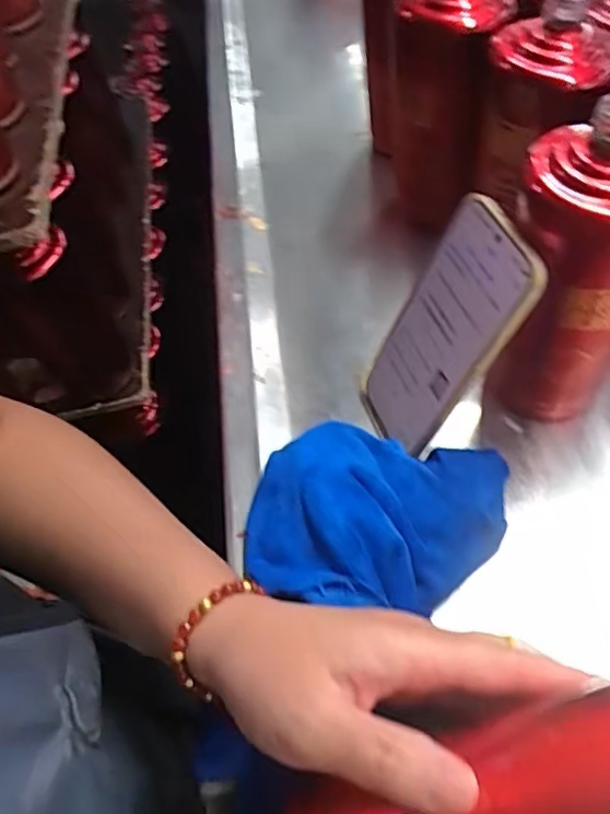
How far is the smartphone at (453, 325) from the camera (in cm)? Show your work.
Edges: (509, 218), (384, 437)
Physical size across the view: about 14.9 cm
Apparent size = sqrt((509 - 384)^2 + (437 - 218)^2) = 252 px
Focal length: about 640 px
Depth = focal length * physical size / apparent size = 640 * 14.9 / 252 = 37.8 cm
